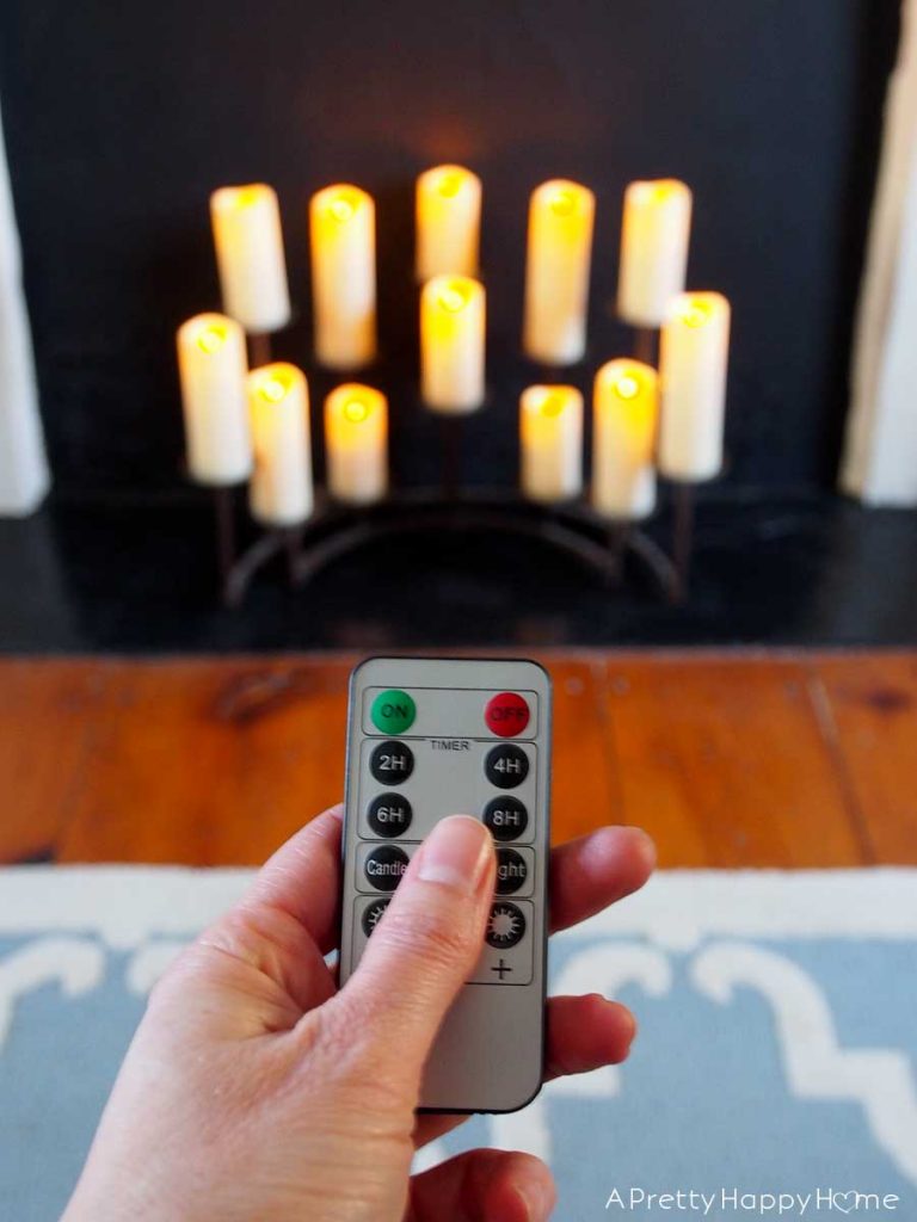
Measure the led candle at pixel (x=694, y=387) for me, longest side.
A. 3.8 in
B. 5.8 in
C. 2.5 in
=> B
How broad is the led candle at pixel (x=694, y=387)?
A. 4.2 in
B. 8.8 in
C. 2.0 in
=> C
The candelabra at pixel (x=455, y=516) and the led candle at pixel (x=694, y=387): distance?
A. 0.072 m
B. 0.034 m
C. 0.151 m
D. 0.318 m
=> D
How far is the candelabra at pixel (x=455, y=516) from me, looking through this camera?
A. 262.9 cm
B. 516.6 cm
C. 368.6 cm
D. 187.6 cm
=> D
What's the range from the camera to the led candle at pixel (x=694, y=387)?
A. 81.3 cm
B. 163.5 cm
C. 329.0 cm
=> B
